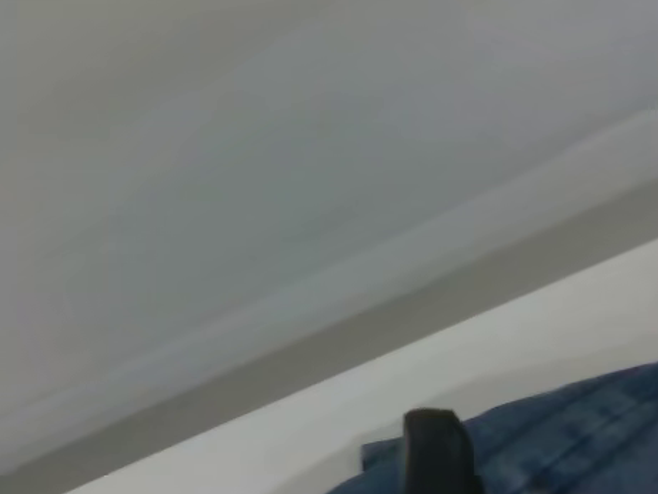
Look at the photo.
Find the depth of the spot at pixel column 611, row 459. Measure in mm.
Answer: about 481 mm
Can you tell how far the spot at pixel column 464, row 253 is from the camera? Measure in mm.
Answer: about 551 mm
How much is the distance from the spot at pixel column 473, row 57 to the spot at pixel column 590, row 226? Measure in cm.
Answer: about 19.3 cm
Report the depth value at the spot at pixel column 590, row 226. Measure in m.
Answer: about 0.562 m
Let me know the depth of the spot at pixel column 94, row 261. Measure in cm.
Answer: about 42.6 cm
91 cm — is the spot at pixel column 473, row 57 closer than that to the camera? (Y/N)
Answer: Y
